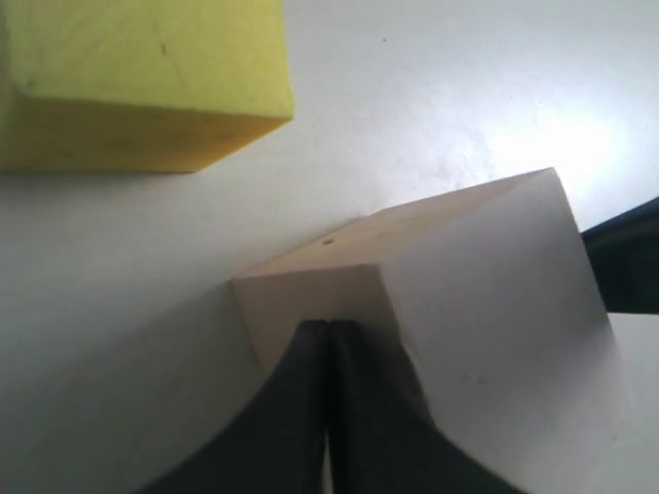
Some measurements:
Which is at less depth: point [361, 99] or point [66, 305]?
point [66, 305]

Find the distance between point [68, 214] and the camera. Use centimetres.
around 14.5 centimetres

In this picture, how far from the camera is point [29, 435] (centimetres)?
around 13.2 centimetres

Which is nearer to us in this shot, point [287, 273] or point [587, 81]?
point [287, 273]

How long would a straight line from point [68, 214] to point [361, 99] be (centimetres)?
around 13.0 centimetres

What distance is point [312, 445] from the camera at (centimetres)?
around 7.1 centimetres

